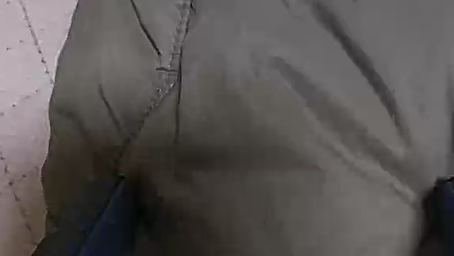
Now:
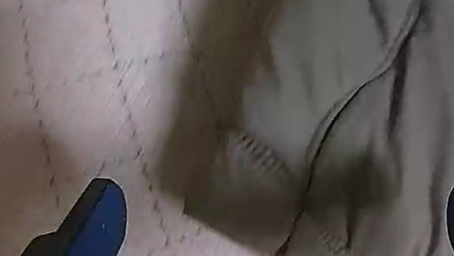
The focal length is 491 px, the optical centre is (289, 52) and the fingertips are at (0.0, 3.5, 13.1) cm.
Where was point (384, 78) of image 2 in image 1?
[168, 100]
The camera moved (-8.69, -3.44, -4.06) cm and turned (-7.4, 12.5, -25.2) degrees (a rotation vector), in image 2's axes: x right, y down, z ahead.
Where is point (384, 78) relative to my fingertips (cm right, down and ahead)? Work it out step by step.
In image 1: (168, 100)
Lens distortion: small
With the camera's turn undone = (168, 100) rotated by (7.4, -12.5, 25.2) degrees = (53, -46)
Shift in x = 53 - 384 = -331 px
Pixels from centre = 53 - 289 = -236 px
Depth = (focal length · move right - pixels from centre · move ahead) / shift = (491 · (-8.69) - (-236) · (-4.06)) / (-331) = (-4266.79 - 958.16) / (-331) = -5224.95 / (-331) = 15.8 cm
Right of the camera = (x - centre x) · depth / focal length = (384 - 289) · 15.8 / 491 = 3.1 cm
Down from the camera = (y - centre y) · depth / focal length = (78 - 52) · 15.8 / 491 = 0.8 cm
From the fingertips = (right, down, depth) - fingertips = (3.1, 0.8, 15.8) - (0.0, 3.5, 13.1) = (3.1, -2.7, 2.7) cm
Between the fingers? no
